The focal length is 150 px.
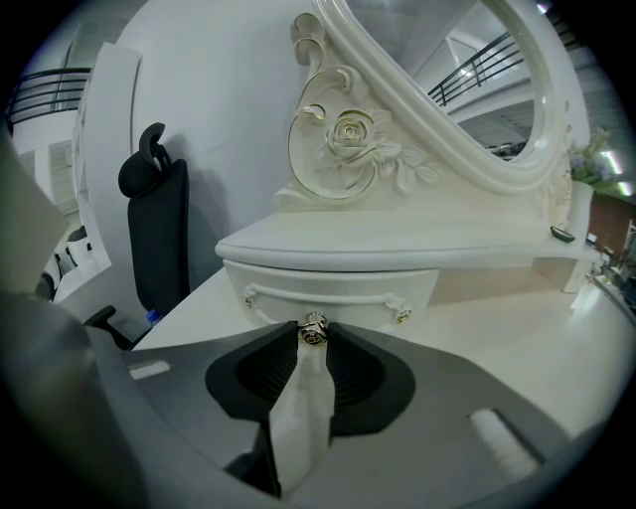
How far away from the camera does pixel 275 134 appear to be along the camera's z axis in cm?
24.8

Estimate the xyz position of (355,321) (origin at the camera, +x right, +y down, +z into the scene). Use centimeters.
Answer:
(3.0, 5.5, 11.0)

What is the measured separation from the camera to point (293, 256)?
0.110 m

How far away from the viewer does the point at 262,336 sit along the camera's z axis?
8.1 cm

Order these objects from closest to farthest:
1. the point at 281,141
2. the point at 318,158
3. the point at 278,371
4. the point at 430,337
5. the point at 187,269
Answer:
the point at 278,371 < the point at 430,337 < the point at 318,158 < the point at 281,141 < the point at 187,269

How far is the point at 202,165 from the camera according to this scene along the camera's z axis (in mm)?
311

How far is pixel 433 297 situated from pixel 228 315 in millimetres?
254

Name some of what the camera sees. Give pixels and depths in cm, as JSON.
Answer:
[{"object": "small drawer", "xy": [333, 286], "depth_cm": 10.4}]

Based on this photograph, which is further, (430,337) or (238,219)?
(238,219)

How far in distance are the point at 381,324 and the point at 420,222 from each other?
11.3 centimetres

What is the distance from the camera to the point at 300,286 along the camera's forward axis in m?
0.107

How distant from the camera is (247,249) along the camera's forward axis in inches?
4.69

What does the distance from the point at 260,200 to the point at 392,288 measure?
310 millimetres

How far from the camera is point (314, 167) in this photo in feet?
0.611

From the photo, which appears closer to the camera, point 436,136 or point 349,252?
point 349,252

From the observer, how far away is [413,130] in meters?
0.137

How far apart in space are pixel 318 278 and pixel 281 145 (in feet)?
0.926

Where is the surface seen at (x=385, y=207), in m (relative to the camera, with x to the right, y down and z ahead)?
(0.093, -0.062, 0.191)
